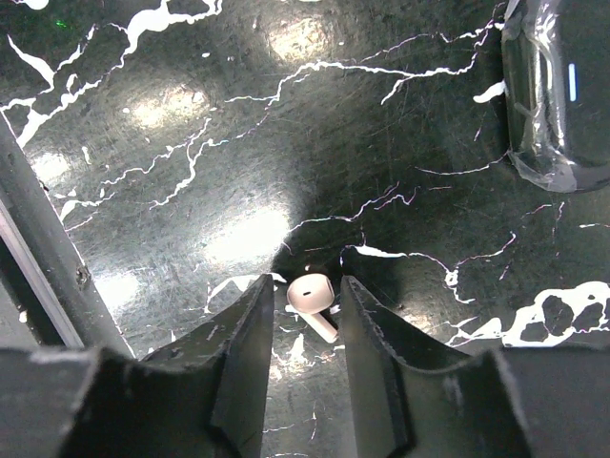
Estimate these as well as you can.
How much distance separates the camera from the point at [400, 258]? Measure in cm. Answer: ~14.6 centimeters.
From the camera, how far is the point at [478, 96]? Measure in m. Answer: ~0.128 meters.
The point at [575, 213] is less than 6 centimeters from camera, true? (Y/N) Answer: N.
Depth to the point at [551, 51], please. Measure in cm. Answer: ~10.2 centimeters.
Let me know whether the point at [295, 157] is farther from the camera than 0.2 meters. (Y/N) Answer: N.
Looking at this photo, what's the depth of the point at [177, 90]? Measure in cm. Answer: ~14.1 centimeters.
